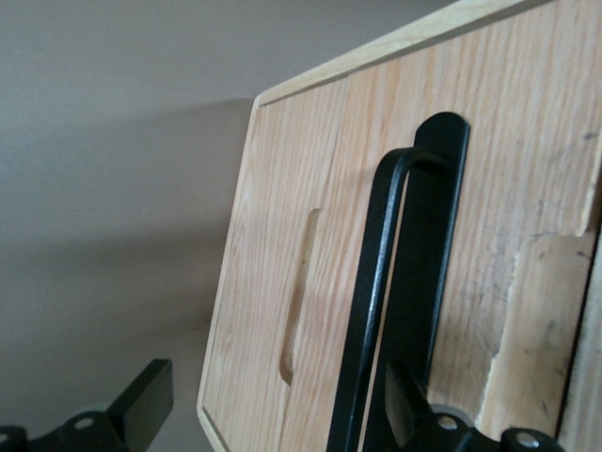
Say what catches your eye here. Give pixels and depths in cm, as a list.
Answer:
- handle (376,283): 14.9 cm

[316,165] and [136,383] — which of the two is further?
[316,165]

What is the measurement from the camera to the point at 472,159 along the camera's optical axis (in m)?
0.159

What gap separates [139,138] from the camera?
1.140 feet

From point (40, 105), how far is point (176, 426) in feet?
1.109

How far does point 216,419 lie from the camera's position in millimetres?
365

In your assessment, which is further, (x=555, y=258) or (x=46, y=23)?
(x=46, y=23)

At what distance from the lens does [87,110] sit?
321 millimetres

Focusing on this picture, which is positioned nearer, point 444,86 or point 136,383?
point 136,383

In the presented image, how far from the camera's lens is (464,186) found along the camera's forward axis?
6.32 inches

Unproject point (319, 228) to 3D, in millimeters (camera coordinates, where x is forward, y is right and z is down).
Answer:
(258, 11, -2)

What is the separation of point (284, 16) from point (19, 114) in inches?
11.06

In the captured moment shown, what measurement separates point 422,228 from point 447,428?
89 mm

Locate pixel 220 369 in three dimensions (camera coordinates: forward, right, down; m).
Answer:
(0.370, -0.085, 0.141)

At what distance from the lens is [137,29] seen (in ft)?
1.101

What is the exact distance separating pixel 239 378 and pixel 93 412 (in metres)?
0.242

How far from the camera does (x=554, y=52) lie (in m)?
0.138

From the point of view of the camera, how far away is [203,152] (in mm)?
383
